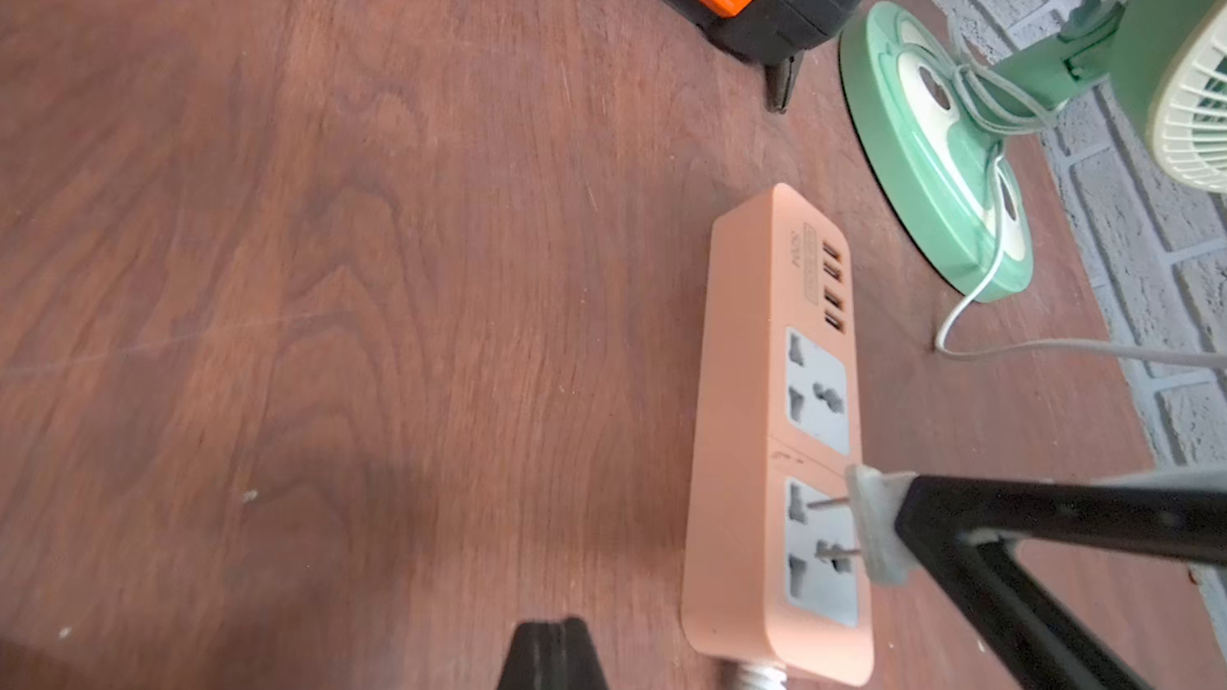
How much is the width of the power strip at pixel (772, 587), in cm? I'd estimate 5.4cm.
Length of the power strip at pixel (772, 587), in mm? Roughly 143mm.
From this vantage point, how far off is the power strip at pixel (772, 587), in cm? About 14.5cm.
